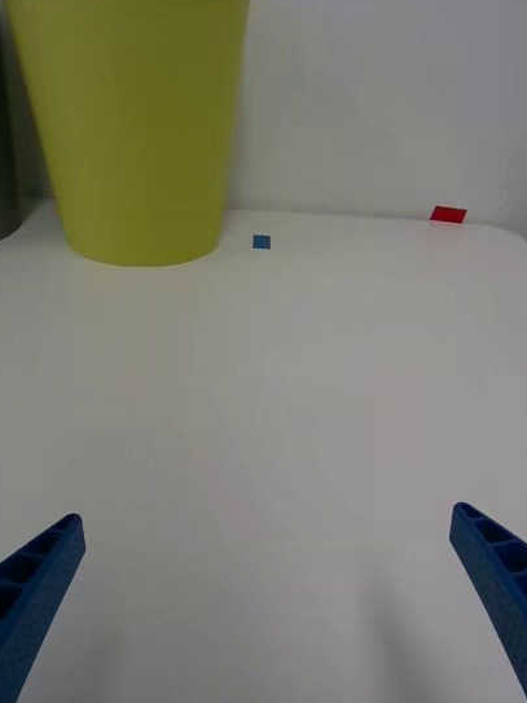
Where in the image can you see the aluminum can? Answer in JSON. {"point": null}
Checking: how far is the spot at pixel (x=171, y=8) from the light green bin at pixel (x=140, y=104)? Report lengths in cm. Answer in JSON. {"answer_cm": 6.7}
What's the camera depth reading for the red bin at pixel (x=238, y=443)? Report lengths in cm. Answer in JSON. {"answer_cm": null}
For this image, is the spot at pixel (x=452, y=689) less than 10 cm away from the camera? Answer in JSON. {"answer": false}
